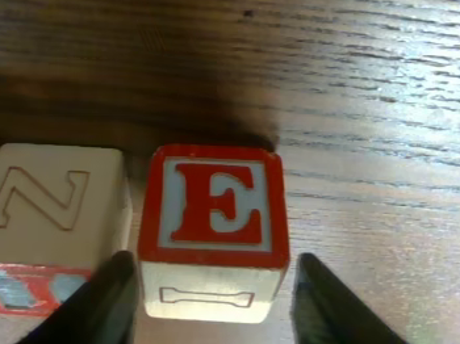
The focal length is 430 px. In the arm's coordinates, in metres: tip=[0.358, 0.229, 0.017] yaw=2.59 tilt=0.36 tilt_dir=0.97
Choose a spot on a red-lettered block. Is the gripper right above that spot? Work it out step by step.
Red-lettered block: pixel (212, 239)
Spot straight below the gripper: (212, 274)
Gap right in the picture ~ 0.000 m
Gap up in the picture ~ 0.015 m
Picture right, in the arm's axes = (cos(yaw), sin(yaw)) = (cos(2.59), sin(2.59)) = (-0.852, 0.524)
Picture up, in the arm's axes = (-sin(yaw), cos(yaw)) = (-0.524, -0.852)
Move = gap right * picture right + gap up * picture up = 0.000 * (-0.852, 0.524) + 0.015 * (-0.524, -0.852) = (-0.008, -0.013) m
Goal = tip + move = (0.358, 0.229) + (-0.008, -0.013) = (0.350, 0.216) m
Distance to move = sqrt((-0.008)**2 + (-0.013)**2) = 0.015 m
Lined up (within 0.02 m)? 0.015 < 0.02, so yes
